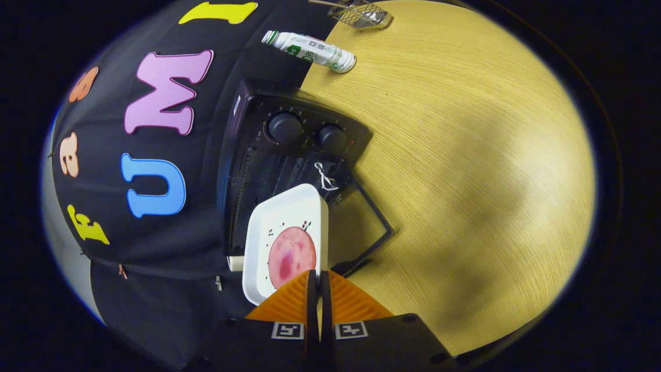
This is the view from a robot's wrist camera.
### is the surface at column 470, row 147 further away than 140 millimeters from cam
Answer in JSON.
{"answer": true}

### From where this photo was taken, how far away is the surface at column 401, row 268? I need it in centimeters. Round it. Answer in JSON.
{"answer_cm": 23}

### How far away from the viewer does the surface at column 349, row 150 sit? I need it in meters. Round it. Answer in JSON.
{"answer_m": 0.28}

